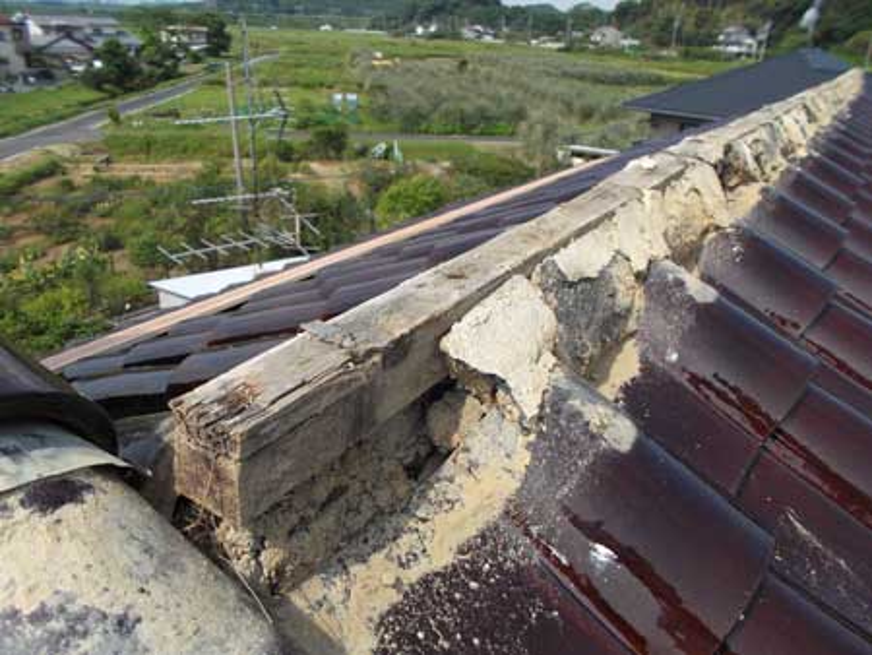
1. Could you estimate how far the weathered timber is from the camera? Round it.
From the viewpoint of this photo, the weathered timber is 3.8 m away.
